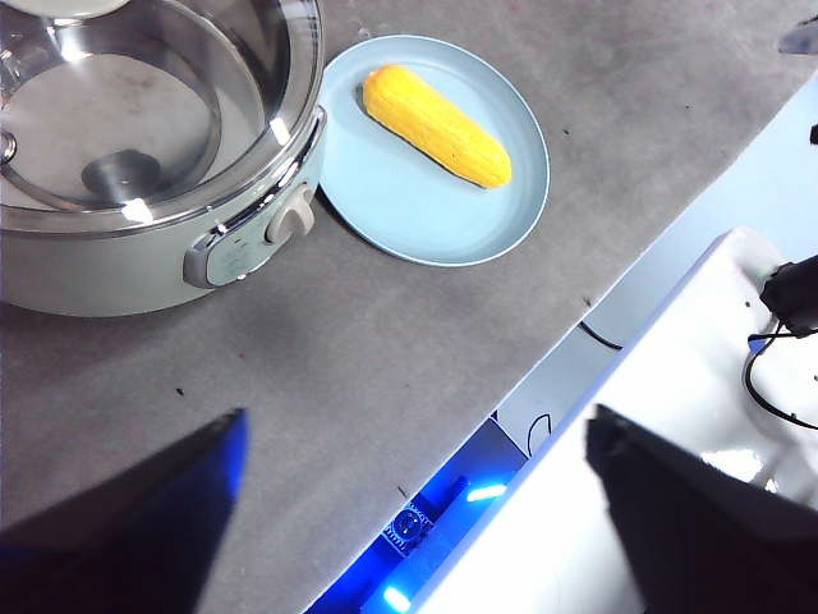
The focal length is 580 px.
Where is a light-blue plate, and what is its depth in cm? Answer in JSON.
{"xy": [409, 211], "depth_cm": 45.0}
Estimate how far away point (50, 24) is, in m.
0.346
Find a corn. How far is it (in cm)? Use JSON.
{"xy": [436, 124], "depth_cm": 45.0}
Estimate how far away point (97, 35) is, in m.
0.364
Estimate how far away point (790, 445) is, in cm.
49.5
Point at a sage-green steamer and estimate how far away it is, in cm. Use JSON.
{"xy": [115, 269], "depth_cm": 28.5}
